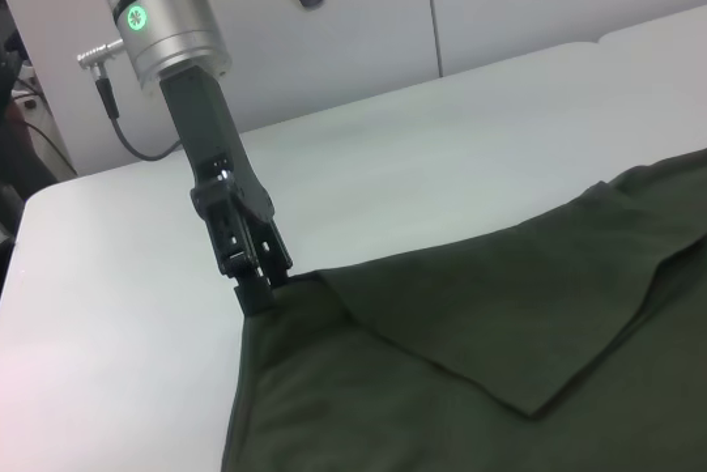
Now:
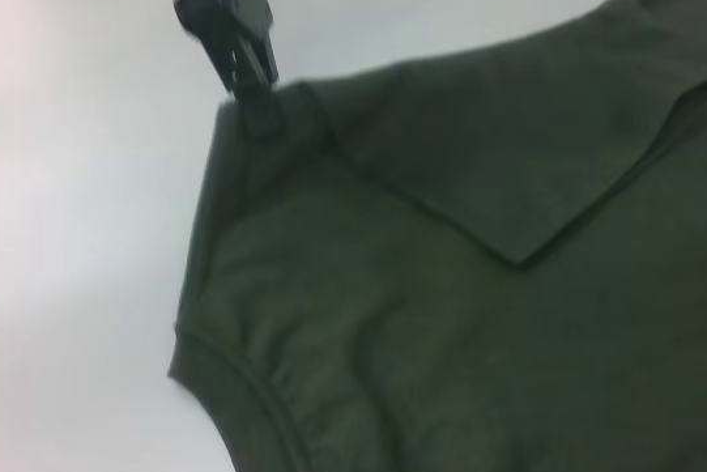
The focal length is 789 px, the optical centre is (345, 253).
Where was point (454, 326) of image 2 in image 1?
out of view
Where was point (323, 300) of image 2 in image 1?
[354, 454]
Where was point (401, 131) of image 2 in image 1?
[416, 303]
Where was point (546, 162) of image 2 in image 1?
[548, 325]
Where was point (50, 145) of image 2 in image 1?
[99, 330]
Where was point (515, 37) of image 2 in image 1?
[511, 221]
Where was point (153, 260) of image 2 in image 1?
[195, 427]
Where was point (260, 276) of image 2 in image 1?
[295, 436]
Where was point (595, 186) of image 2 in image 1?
[594, 344]
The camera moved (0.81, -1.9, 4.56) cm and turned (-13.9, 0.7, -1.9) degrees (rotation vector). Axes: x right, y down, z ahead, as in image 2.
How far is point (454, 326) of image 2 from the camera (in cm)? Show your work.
In image 1: out of view, so can't triangulate
Estimated depth ~ 33.9 cm
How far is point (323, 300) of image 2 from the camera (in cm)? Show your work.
In image 1: (354, 454)
Lens distortion: small
With the camera's turn undone = (354, 454) rotated by (13.9, -0.7, 1.9) degrees = (341, 258)
Shift in y = 258 - 300 = -42 px
Pixels from centre = 258 - 253 = 5 px
Depth = (focal length * move down - pixels from centre * move ahead) / shift = (789 * (-1.9) - 5 * 4.56) / (-42) = (-1499.1 - 22.8) / (-42) = -1521.9 / (-42) = 36.2 cm
